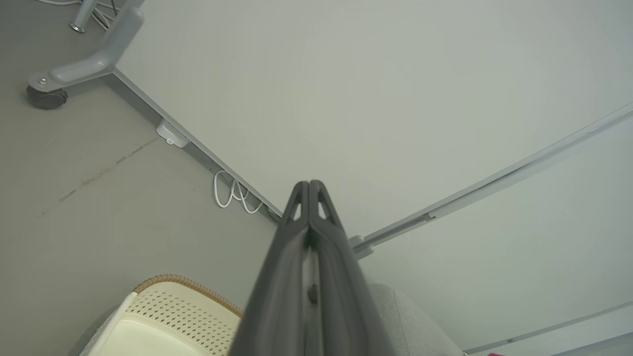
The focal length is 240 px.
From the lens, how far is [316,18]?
551 millimetres

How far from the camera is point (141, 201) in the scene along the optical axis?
575 millimetres

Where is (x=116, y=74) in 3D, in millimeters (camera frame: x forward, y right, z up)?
(627, -535, 258)

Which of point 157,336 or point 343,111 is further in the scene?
point 343,111

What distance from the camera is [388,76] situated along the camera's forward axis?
616mm

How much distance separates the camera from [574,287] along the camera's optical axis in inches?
41.60

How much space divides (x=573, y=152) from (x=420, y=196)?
1.529ft

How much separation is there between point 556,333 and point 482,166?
4.103ft

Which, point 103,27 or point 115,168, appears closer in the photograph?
point 115,168

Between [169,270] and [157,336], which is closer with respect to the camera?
[157,336]

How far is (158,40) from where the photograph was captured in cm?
58.2

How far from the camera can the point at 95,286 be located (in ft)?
1.380

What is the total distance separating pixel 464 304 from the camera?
1.153 metres

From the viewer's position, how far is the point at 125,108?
67.2 centimetres

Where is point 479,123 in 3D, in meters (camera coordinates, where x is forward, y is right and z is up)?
(0.675, 0.463, 0.132)

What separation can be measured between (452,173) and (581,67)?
41.1cm

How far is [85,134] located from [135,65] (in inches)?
8.45
